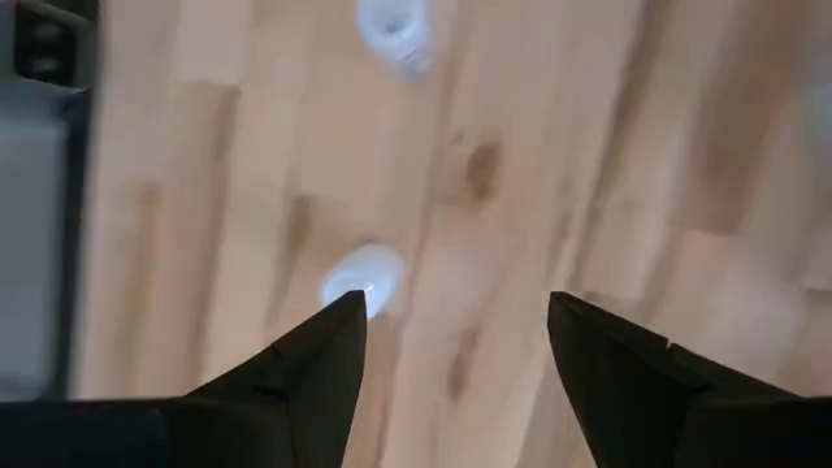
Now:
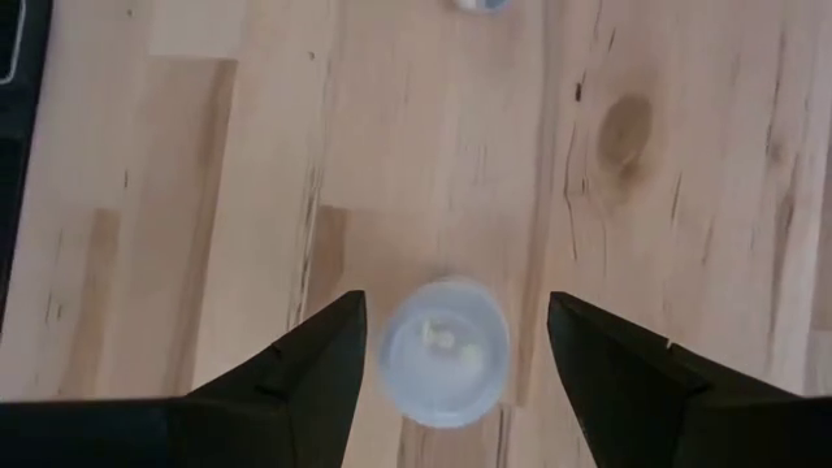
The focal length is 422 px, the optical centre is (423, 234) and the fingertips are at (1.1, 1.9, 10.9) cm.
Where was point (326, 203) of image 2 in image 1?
[299, 192]
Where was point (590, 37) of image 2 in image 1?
[471, 103]
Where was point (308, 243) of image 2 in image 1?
[285, 218]
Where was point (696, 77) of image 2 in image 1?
[526, 137]
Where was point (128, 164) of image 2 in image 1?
[163, 154]
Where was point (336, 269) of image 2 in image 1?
[303, 235]
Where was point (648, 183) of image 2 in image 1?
[491, 200]
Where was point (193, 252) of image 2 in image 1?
[211, 219]
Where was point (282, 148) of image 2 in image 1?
[270, 154]
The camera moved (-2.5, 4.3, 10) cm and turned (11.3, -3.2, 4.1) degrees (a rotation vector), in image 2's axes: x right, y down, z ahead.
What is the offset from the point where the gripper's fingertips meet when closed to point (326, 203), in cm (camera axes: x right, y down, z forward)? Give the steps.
Same point in image 1: (299, 192)
Lens distortion: small
Without the rotation = (299, 192) rotated by (-11.3, 3.2, -4.1) degrees = (324, 283)
Parallax in y = 283 − 203 = 80 px
Pixels from centre = 283 − 234 = 49 px
Depth = (focal length × move down − pixels from centre × move ahead) ÷ parallax = (422 × 4.3 − 49 × 10) ÷ 80 = (1814.6 − 490) ÷ 80 = 1324.6 ÷ 80 = 16.6 cm
Right of the camera = (x − centre x) × depth ÷ focal length = (326 − 423) × 16.6 ÷ 422 = -3.8 cm
Down from the camera = (y − centre y) × depth ÷ focal length = (203 − 234) × 16.6 ÷ 422 = -1.2 cm
Offset = (right, down, depth) − fingertips = (-3.8, -1.2, 16.6) − (1.1, 1.9, 10.9) = (-4.9, -3.1, 5.7) cm
If I closed now, would that point be between the fingertips? no
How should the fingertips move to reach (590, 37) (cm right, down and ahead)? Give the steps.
Same point in image 1: (471, 103)
Lens distortion: small
Without the rotation = (471, 103) rotated by (-11.3, 3.2, -4.1) degrees = (486, 186)
Parallax in y = 186 − 37 = 149 px
Pixels from centre = 186 − 234 = -48 px
Depth = (focal length × move down − pixels from centre × move ahead) ÷ parallax = (422 × 4.3 − (-48) × 10) ÷ 149 = (1814.6 − (-480)) ÷ 149 = 2294.6 ÷ 149 = 15.4 cm
Right of the camera ≈ 6.2 cm
Down from the camera ≈ -7.3 cm
Offset = (right, down, depth) − fingertips = (6.2, -7.3, 15.4) − (1.1, 1.9, 10.9) = (5.1, -9.2, 4.5) cm
If I closed now, would that point be between the fingertips? no
